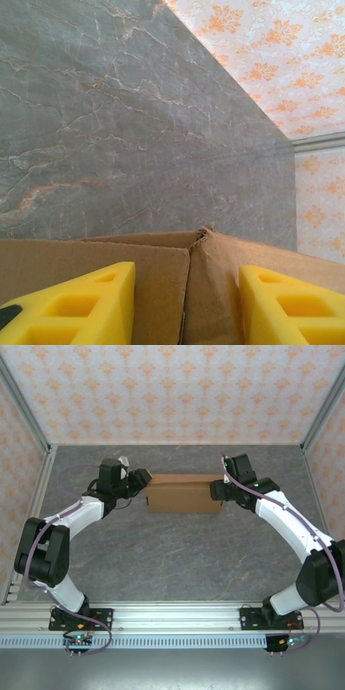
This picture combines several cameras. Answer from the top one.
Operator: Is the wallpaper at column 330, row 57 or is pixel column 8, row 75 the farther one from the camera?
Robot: The wallpaper at column 330, row 57, it's more distant.
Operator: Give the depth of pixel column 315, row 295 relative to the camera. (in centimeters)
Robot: 7 centimeters or so.
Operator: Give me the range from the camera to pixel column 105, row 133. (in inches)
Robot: Maybe 10 inches.
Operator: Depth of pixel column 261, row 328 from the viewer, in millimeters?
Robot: About 66 millimeters from the camera.
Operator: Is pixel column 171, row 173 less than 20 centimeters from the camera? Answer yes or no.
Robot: No.
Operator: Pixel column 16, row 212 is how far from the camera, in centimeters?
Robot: 20 centimeters.
